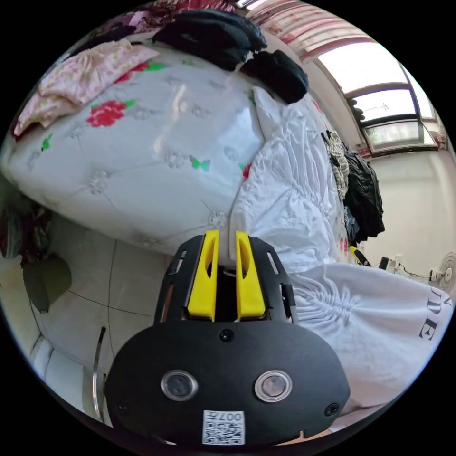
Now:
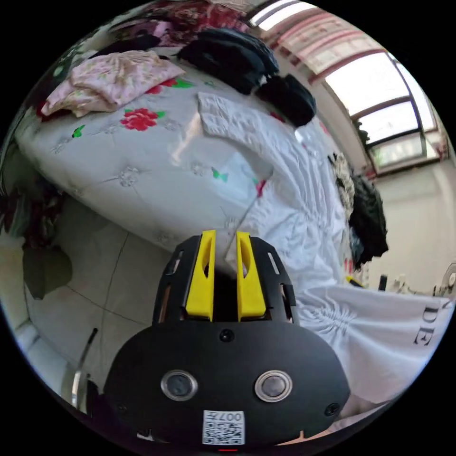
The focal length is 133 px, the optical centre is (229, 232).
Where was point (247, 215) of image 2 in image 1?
[234, 207]
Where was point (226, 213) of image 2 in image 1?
[210, 207]
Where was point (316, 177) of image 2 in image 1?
[309, 156]
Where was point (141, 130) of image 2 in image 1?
[108, 125]
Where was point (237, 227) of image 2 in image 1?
[225, 222]
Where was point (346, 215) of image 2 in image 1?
[340, 194]
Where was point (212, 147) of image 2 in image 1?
[190, 132]
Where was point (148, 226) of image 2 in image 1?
[128, 232]
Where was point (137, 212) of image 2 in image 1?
[114, 219]
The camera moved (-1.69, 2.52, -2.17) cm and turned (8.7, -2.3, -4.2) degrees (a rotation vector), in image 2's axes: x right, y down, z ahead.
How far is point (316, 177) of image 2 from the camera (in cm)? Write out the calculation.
Match in image 1: (309, 156)
Lens distortion: too large to triangulate
Depth by eye ≈ 52.4 cm
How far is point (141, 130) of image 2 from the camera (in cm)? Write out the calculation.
Match in image 1: (108, 125)
Lens distortion: too large to triangulate
Depth by eye ≈ 18.6 cm
